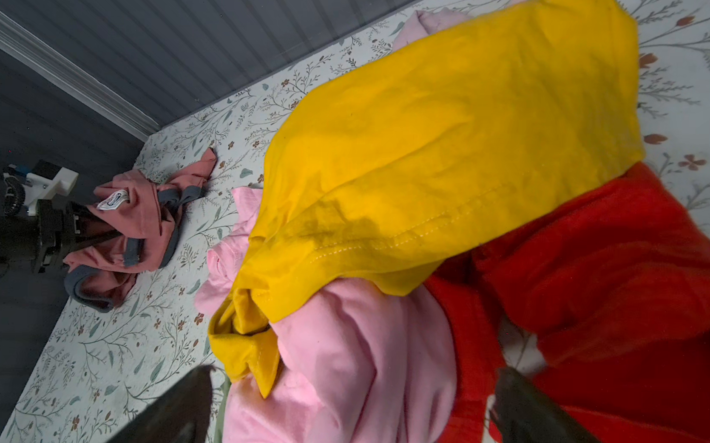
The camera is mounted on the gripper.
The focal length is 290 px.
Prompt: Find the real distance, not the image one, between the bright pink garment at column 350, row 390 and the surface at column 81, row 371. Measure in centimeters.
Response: About 57.1 cm, straight-line.

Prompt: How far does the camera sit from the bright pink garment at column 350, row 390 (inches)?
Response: It's 5.2 in away.

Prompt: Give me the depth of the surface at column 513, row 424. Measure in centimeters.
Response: Around 8.7 cm.

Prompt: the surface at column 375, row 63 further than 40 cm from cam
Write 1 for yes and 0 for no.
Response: 0

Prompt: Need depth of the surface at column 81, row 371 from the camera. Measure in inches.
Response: Maybe 18.2 in.

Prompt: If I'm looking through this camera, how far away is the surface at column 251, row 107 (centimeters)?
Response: It's about 54.2 cm away.

